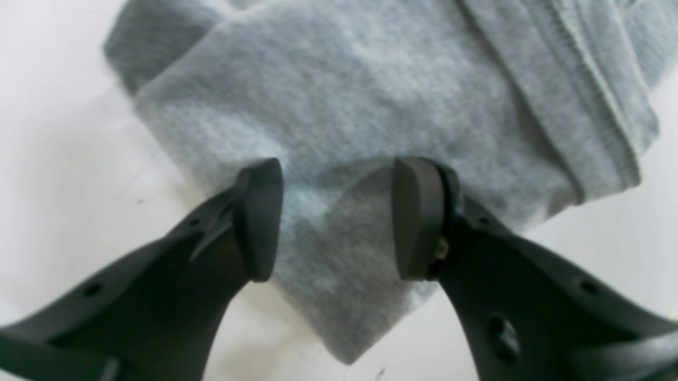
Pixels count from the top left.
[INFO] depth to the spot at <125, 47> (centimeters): 11.2
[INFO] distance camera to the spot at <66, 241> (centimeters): 13.6
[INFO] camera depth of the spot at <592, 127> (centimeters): 11.3
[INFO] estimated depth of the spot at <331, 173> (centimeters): 11.7
